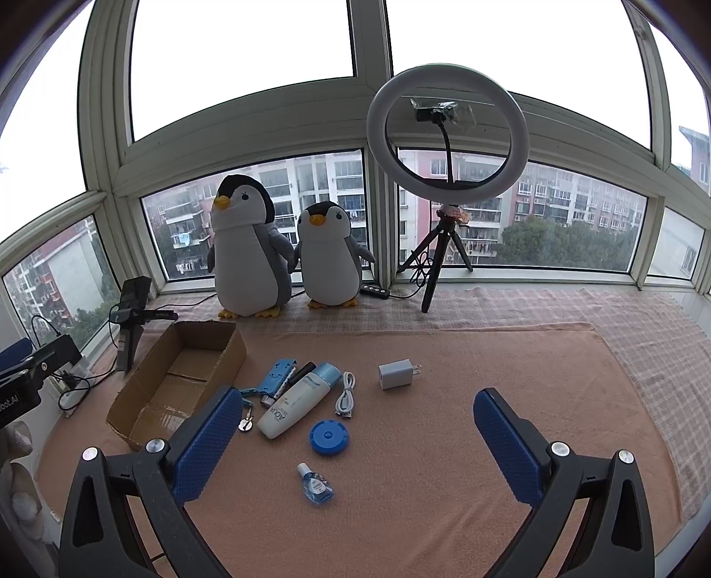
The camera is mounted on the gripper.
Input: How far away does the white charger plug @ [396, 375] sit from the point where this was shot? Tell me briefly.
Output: 38.0 cm.
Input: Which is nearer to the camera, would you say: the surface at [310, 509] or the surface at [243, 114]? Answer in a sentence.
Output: It's the surface at [310, 509].
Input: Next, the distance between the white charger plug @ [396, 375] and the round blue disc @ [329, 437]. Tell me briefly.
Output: 12.8 cm
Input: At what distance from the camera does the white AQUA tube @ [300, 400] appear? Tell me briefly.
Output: Somewhere near 35.5 cm.
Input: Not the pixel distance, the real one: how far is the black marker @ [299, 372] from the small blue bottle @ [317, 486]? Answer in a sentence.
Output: They're about 18.8 cm apart.
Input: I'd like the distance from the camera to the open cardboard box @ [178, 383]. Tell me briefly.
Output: Estimated at 40.7 cm.
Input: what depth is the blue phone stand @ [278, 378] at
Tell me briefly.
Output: Roughly 40.3 cm.
